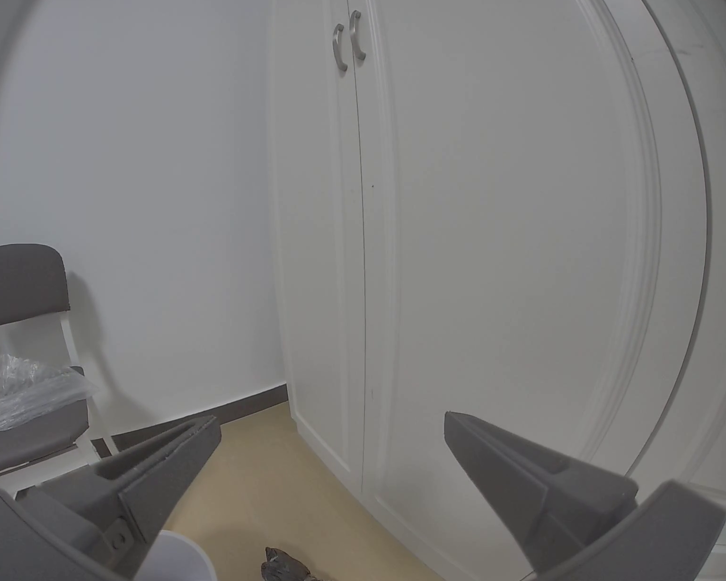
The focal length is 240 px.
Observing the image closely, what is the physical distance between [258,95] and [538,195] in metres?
1.00

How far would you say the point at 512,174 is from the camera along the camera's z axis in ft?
0.69

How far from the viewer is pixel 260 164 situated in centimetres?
78.9

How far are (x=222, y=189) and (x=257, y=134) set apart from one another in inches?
10.00

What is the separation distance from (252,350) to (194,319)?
262 millimetres

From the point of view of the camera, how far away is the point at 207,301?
744 mm

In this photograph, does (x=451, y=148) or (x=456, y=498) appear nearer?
(x=451, y=148)

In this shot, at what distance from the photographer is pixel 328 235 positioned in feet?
1.48

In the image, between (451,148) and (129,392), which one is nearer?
(451,148)

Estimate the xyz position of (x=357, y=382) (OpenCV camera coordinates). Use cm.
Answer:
(-0.9, 17.7, 45.8)

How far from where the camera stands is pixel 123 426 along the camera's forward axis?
55.2 centimetres

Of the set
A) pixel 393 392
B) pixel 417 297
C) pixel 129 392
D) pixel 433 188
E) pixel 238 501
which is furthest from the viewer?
pixel 129 392

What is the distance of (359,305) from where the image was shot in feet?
1.37

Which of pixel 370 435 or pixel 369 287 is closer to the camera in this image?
pixel 369 287

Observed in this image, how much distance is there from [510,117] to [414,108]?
0.12 metres

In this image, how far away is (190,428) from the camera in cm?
6.0

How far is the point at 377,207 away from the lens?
34.8 cm

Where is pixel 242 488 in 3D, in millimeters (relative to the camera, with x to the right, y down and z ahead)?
(-352, 610, 558)

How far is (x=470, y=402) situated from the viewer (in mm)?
282

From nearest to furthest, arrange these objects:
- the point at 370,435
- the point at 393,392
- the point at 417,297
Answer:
the point at 417,297 → the point at 393,392 → the point at 370,435

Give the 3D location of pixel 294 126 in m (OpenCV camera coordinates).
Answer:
(-0.145, -0.374, 0.479)

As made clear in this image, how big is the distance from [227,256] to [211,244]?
0.239ft

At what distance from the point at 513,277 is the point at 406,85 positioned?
271mm
